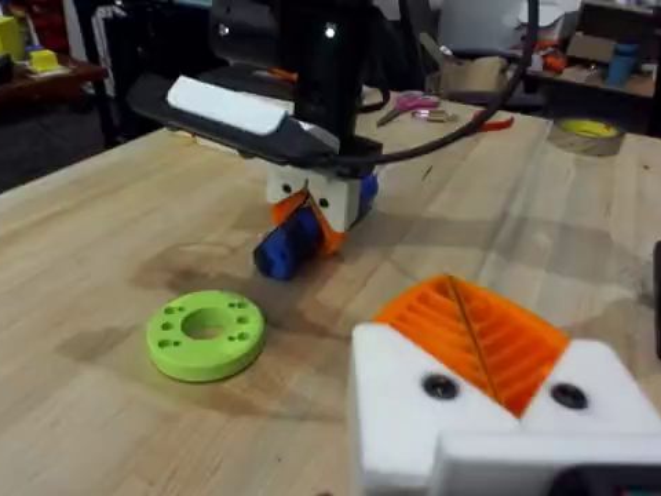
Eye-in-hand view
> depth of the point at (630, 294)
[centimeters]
about 47.4 cm
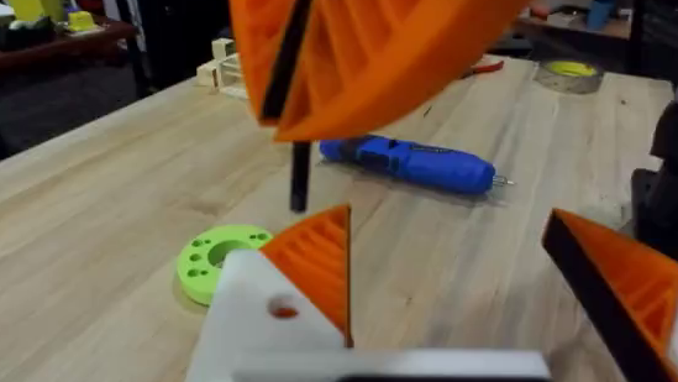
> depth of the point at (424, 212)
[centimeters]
about 47.7 cm
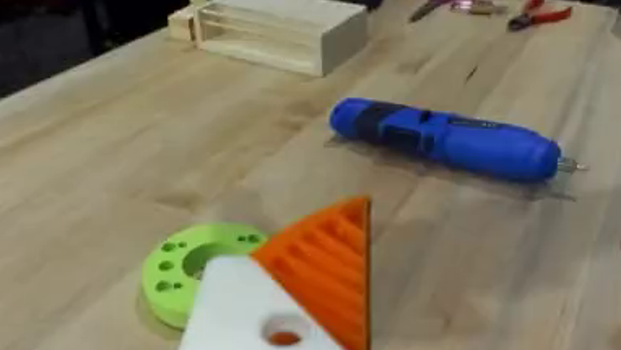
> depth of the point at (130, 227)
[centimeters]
about 46.4 cm
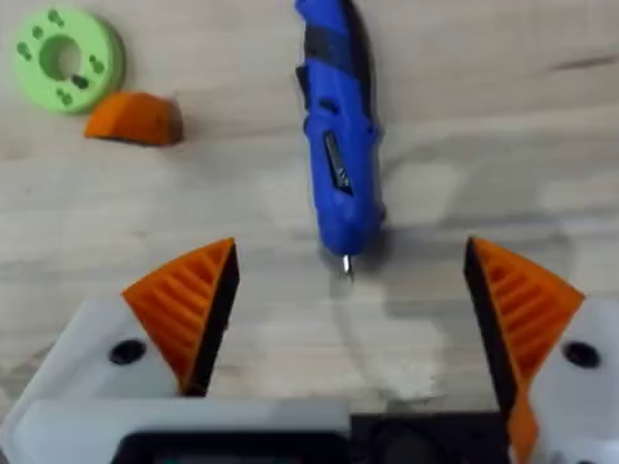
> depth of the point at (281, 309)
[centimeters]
about 40.6 cm
